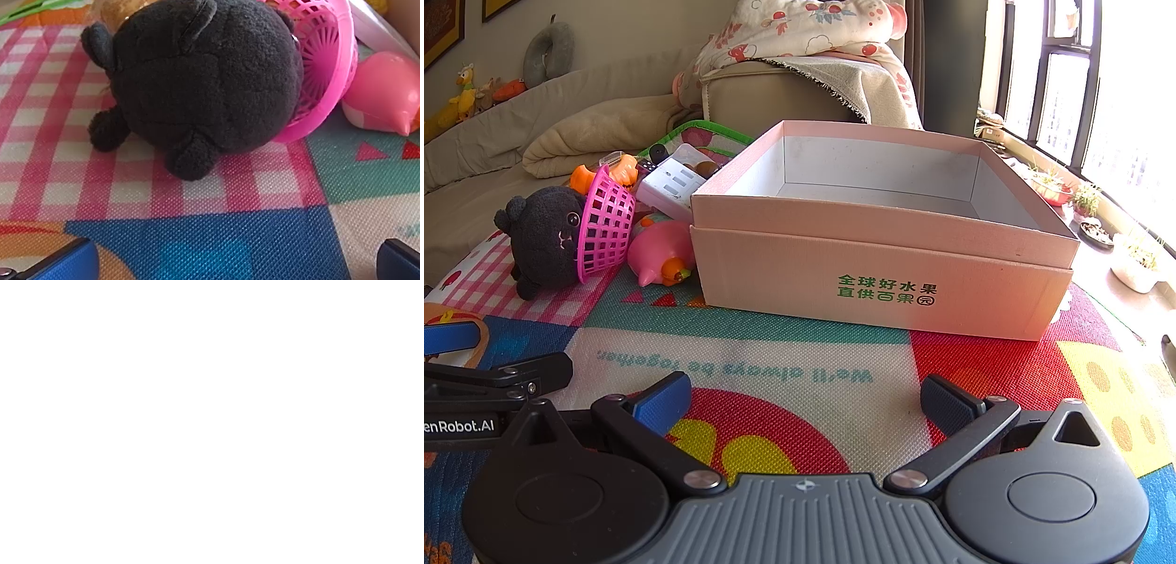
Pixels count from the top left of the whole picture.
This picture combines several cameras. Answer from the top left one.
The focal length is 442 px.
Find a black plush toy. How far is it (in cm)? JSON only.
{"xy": [200, 80], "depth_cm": 15.5}
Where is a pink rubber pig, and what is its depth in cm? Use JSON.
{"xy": [392, 95], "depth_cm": 19.4}
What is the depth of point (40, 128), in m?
0.215
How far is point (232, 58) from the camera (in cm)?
15.3
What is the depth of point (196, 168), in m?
0.171
